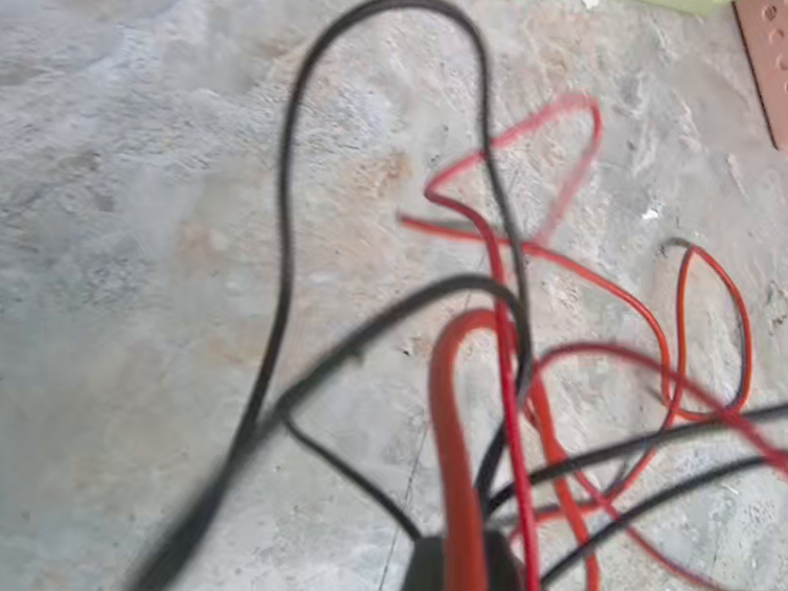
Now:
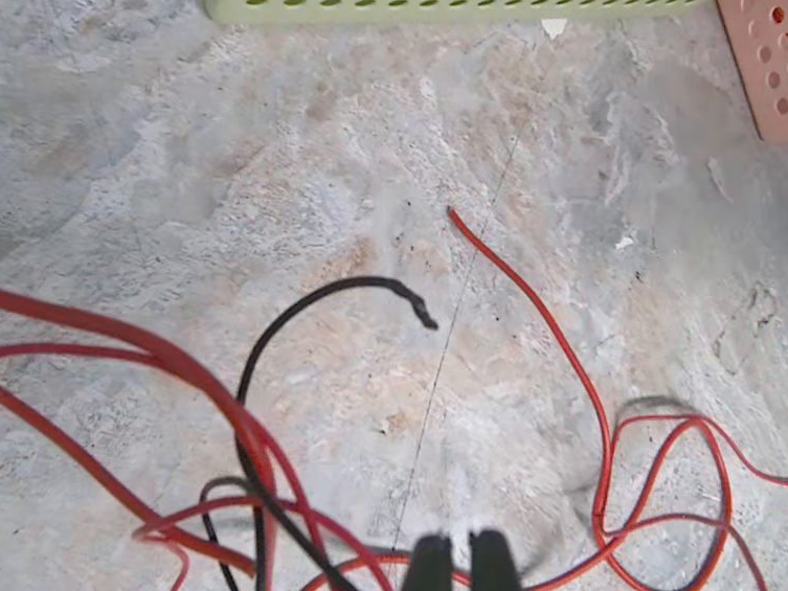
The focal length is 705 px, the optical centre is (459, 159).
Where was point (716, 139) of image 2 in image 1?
[735, 137]
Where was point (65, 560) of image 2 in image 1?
[48, 424]
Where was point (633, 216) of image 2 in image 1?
[659, 191]
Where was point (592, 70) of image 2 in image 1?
[624, 46]
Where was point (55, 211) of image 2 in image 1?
[84, 50]
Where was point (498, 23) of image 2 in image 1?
out of view
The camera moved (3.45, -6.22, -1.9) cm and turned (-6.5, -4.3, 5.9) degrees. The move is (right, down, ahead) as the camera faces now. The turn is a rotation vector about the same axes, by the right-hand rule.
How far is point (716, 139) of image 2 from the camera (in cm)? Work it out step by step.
Match in image 1: (735, 137)
Lens distortion: small
Without the rotation = (735, 137) rotated by (6.5, 4.3, -5.9) degrees = (794, 22)
Disparity in y = 22 - 139 = -117 px
Pixels from centre = 22 - 159 = -137 px
Depth = (focal length × move down - pixels from centre × move ahead) / disparity = (705 × (-6.22) - (-137) × (-1.9)) / (-117) = (-4385.1 - 260.3) / (-117) = -4645.4 / (-117) = 39.7 cm
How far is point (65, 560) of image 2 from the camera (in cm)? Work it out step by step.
Match in image 1: (48, 424)
Lens distortion: small, but non-square pixels can throw off triangulation
Estimated depth ≈ 21.6 cm
